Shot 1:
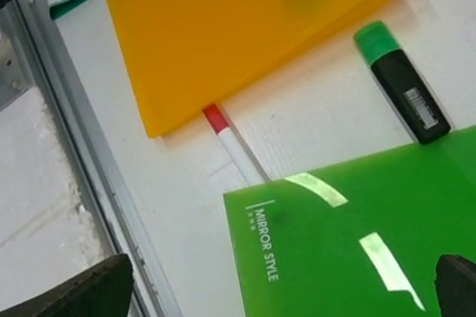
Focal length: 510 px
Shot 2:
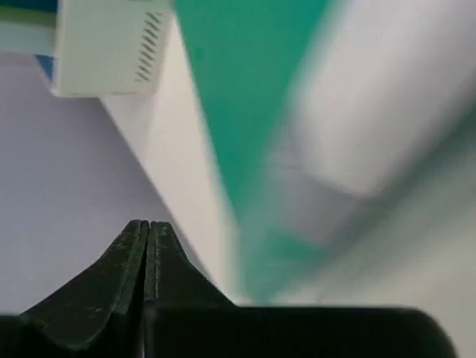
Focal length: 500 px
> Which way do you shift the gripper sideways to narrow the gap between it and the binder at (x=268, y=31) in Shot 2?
right
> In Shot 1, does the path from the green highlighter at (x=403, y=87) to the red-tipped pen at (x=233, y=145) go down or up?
down
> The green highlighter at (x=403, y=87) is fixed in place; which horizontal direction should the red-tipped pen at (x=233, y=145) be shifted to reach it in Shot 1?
right
